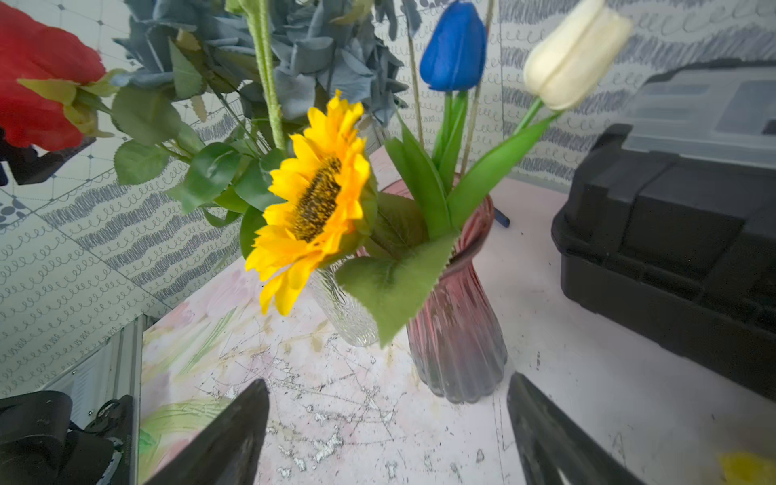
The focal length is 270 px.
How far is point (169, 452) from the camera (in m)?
0.37
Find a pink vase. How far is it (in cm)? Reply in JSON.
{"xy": [454, 332], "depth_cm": 21.7}
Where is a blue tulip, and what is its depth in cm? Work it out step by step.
Location: (454, 56)
Edge pixels: (429, 42), (485, 53)
Span in pixels = sqrt((485 - 429)**2 + (53 - 42)**2) = 57 px
Actual span ~ 3.3 cm
Distance from the camera = focal length * actual span / span in pixels = 270 * 3.3 / 57 = 15.6 cm
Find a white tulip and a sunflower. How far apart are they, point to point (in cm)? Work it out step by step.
White tulip: pixel (567, 64), depth ~ 12.7 cm
Sunflower: pixel (321, 165), depth ~ 14.0 cm
Gap in the image plane ~ 12.5 cm
Depth gap = 14.0 - 12.7 = 1.3 cm
Distance = sqrt(gap in the image plane**2 + depth gap**2) = sqrt(12.5**2 + 1.3**2) = 12.6 cm
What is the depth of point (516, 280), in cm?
36.9
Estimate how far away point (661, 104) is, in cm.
22.7
